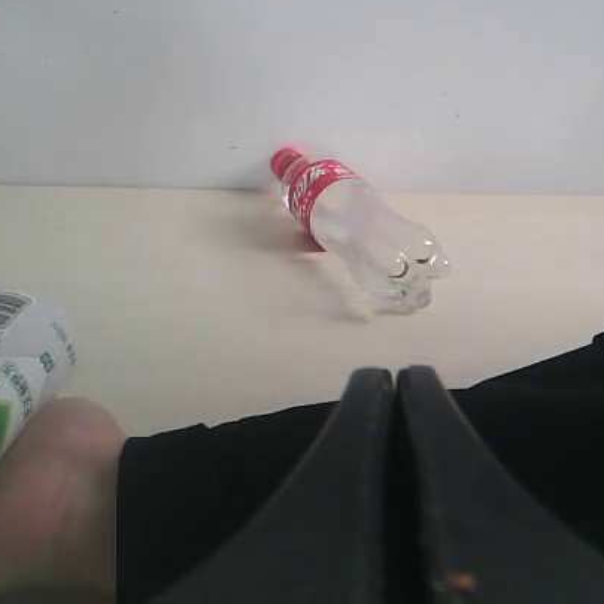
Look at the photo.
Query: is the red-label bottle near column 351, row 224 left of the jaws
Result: yes
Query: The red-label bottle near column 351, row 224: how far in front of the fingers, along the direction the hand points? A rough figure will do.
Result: Depth-wise, along the approach, the red-label bottle near column 351, row 224 lies in front of the fingers by 0.42 metres.
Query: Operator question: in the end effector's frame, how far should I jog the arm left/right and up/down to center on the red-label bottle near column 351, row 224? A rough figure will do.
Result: Aligning the claw with the red-label bottle near column 351, row 224 in gripper coordinates takes 0.02 metres to the left and 0.13 metres down.
